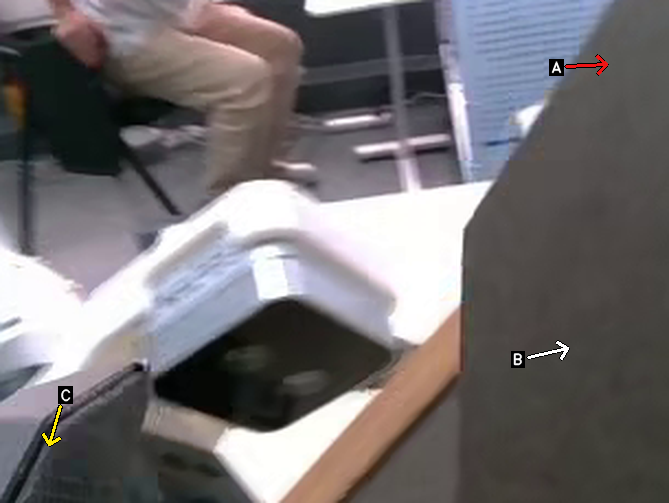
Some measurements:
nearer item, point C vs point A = point C
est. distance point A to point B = 3.6 centimetres
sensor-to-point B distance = 9.3 centimetres
